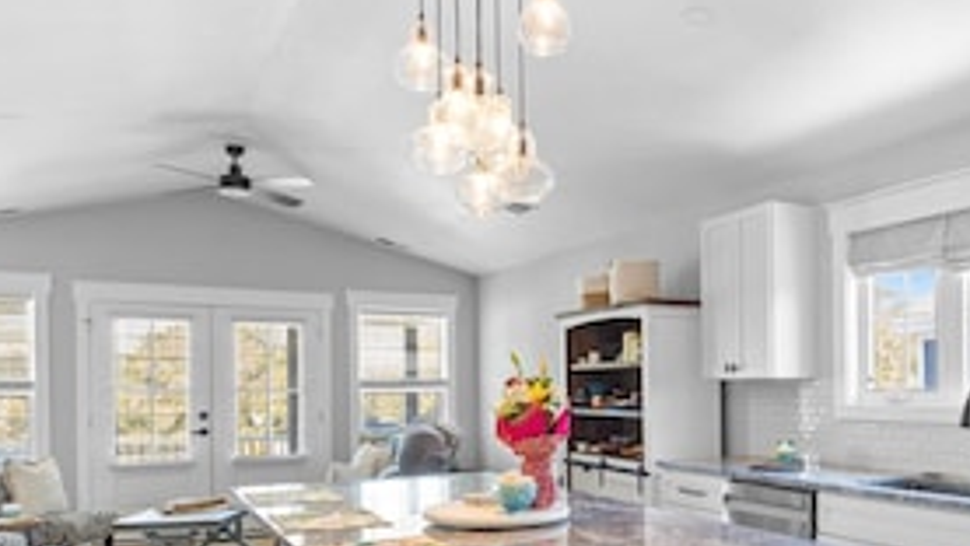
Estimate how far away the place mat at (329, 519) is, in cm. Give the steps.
Edges: (272, 525), (390, 521)
Physical span ≈ 35.6 cm
Span in the image = √((390 − 272)² + (525 − 521)²) = 118 px
Focal length ≈ 920 px
Depth = focal length × physical span / span in the image = 920 × 35.6 / 118 = 277.6 cm
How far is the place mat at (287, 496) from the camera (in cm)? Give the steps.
Edges: (235, 496), (342, 496)
Physical span ≈ 38.4 cm
Span in the image = 342 − 235 = 107 px
Depth = focal length × physical span / span in the image = 920 × 38.4 / 107 = 330.2 cm
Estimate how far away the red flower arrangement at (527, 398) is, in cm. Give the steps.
Edges: (514, 354), (514, 453)
Physical span ≈ 29.5 cm
Span in the image = 453 − 354 = 99 px
Depth = focal length × physical span / span in the image = 920 × 29.5 / 99 = 274.1 cm
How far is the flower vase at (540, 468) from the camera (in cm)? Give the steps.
Edges: (538, 435), (538, 510)
Physical span ≈ 23.3 cm
Span in the image = 510 − 435 = 75 px
Depth = focal length × physical span / span in the image = 920 × 23.3 / 75 = 285.8 cm
